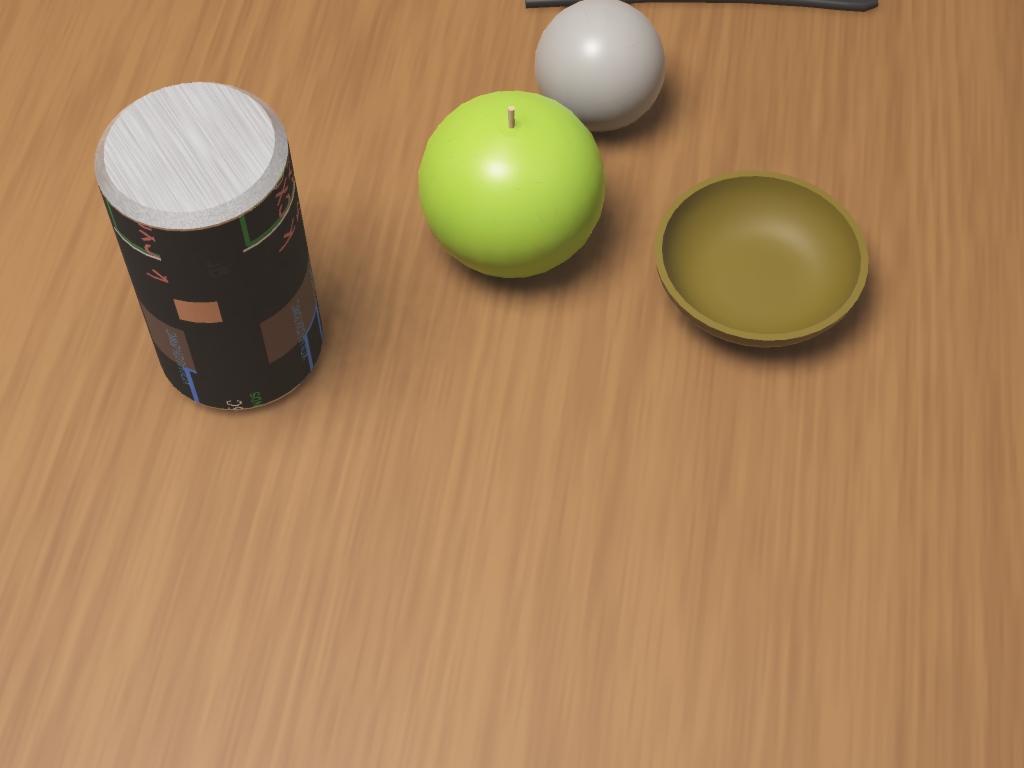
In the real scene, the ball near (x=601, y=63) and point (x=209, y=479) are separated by 23.4 centimeters, point to point.
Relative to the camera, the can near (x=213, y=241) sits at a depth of 53.0 centimeters.
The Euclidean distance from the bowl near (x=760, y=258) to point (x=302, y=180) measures 20.0 centimeters.
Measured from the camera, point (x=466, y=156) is 60.8 centimeters away.
